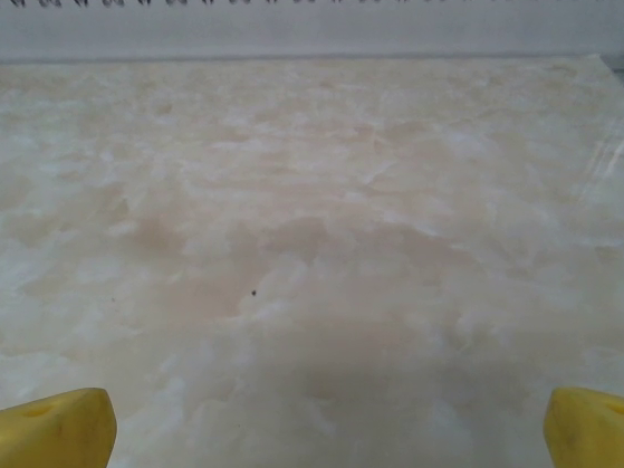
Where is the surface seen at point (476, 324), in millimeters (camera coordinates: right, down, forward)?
(78, 43, 204)

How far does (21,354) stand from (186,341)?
76mm

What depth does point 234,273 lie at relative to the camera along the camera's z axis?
0.234 metres

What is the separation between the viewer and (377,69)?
385 millimetres

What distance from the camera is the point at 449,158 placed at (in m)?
0.294

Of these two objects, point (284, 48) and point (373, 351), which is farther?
point (284, 48)

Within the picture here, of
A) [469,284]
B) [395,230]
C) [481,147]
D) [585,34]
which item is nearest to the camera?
[469,284]

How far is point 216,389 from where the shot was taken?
189 millimetres

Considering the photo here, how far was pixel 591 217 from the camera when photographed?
24.9 centimetres

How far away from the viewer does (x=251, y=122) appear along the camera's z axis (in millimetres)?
335

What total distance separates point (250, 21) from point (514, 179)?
0.949 ft

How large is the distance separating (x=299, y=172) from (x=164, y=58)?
0.785 ft

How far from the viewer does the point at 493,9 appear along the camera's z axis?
1.323ft

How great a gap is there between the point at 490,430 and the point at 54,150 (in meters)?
0.328

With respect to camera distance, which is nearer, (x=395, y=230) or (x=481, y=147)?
(x=395, y=230)

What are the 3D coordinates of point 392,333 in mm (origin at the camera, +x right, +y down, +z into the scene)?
(38, 47, 204)

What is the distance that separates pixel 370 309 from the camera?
0.699ft

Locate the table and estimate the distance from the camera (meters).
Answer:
(616, 156), 0.287 meters
